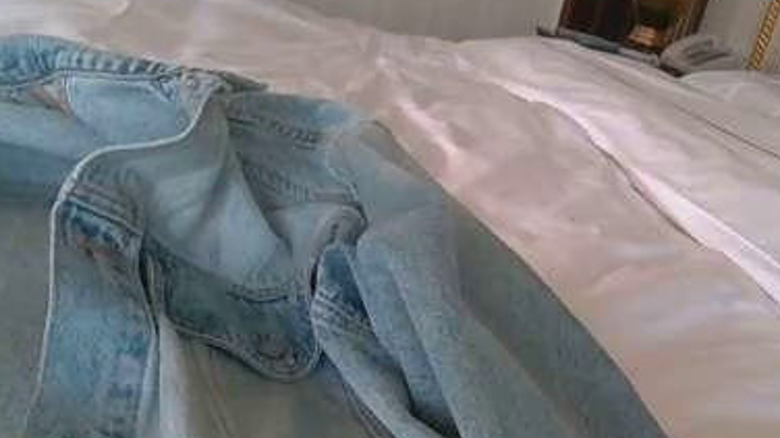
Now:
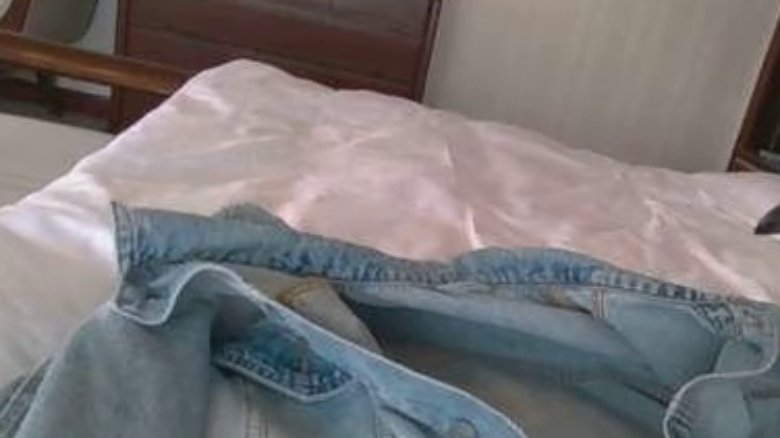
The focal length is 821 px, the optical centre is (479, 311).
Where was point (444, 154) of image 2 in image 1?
[121, 5]
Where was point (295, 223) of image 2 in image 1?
out of view
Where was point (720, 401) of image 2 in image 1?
[215, 202]
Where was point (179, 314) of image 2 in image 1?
out of view
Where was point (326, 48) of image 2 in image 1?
out of view
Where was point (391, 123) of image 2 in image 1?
out of view
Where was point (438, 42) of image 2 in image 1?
out of view
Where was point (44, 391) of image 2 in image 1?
out of view
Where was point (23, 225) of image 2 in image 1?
out of view
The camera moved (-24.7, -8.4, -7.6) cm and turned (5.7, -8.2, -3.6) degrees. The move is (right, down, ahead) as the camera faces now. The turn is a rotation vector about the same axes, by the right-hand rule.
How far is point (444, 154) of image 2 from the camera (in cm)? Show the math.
In image 1: (121, 5)
Lens distortion: small
Without the rotation = (121, 5) rotated by (-5.7, 8.2, 3.6) degrees = (278, 91)
Parallax in x = 278 - 444 = -166 px
Pixels from centre = 278 - 479 = -201 px
Depth = (focal length * move right - pixels from centre * move ahead) / parallax = (821 * (-24.7) - (-201) * (-7.6)) / (-166) = (-20278.7 - 1527.6) / (-166) = -21806.3 / (-166) = 131.4 cm
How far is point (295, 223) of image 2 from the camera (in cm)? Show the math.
In image 1: out of view, so can't triangulate
Depth: about 81.9 cm
